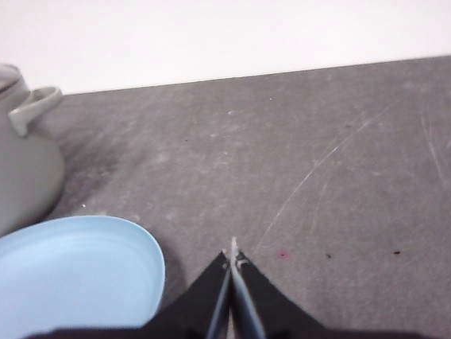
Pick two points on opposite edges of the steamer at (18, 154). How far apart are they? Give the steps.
Physical span ≈ 16.5 cm
Edges: (18, 69), (18, 228)
Span in the image = 228 - 69 = 159 px
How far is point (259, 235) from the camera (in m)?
0.325
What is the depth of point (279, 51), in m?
0.706
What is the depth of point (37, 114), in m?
0.336
